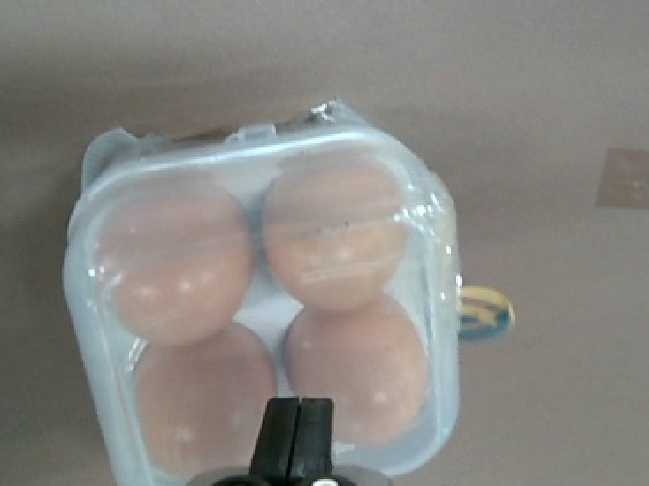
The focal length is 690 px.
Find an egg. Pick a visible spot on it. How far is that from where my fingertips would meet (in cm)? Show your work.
Where the fingertips would meet: pixel (300, 438), depth ≈ 16.4 cm
Egg: pixel (359, 357), depth ≈ 19.3 cm
Ahead = object depth − fingertip depth = 19.3 − 16.4 = 2.9 cm
Right of the fingertips ≈ 1.5 cm
Down from the fingertips ≈ -1.2 cm
Total distance = √(ahead² + right² + down²) = √(2.9² + 1.5² + (-1.2)²) = 3.5 cm
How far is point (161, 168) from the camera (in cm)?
18.6
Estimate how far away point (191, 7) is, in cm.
20.9
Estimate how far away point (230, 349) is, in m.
0.194
